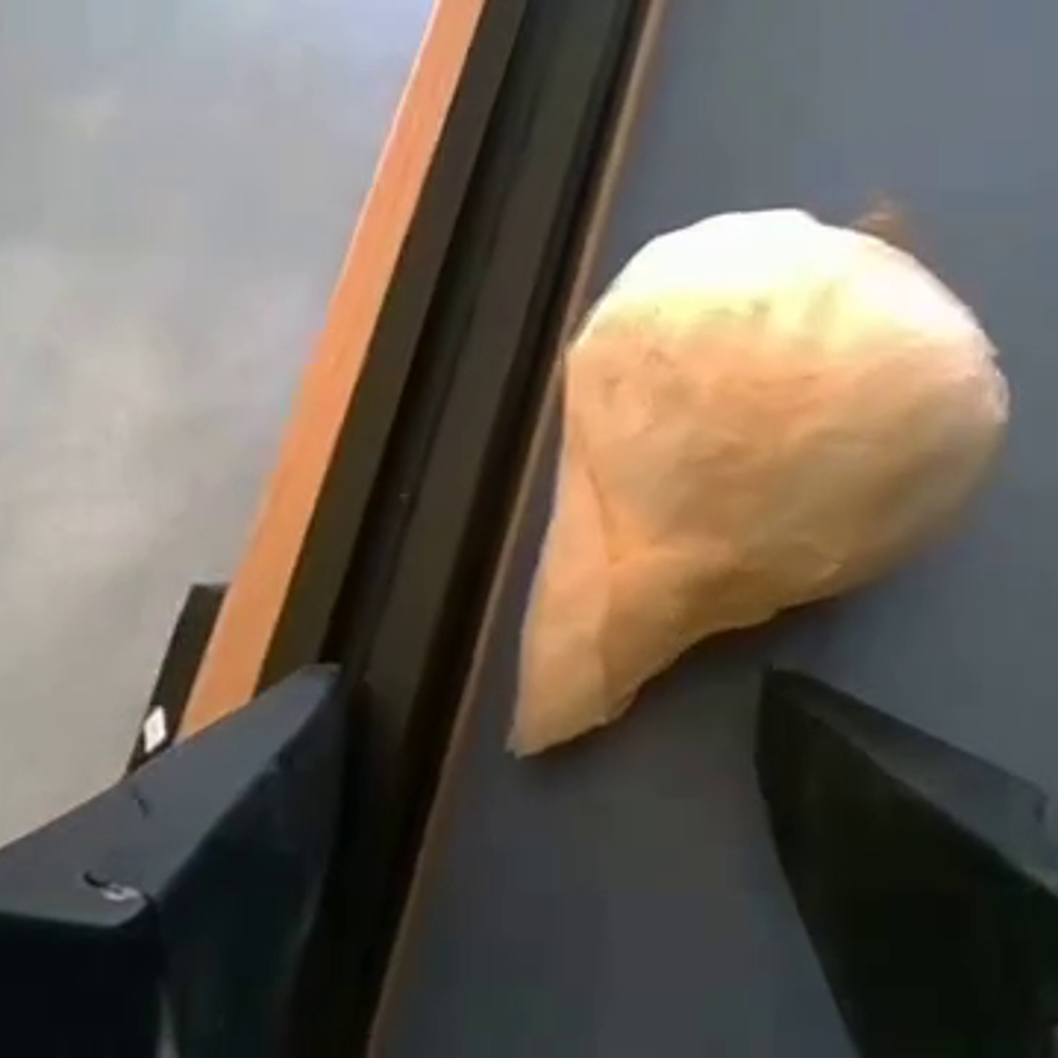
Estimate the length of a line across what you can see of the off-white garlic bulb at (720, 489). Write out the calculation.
Real size ≈ 3.4 cm
Edges: (612, 290), (785, 607)
Size in pixels = √((785 - 612)² + (607 - 290)²) = 361 px
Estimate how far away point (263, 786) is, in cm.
7.6
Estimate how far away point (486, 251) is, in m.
0.123
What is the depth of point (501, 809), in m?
0.115
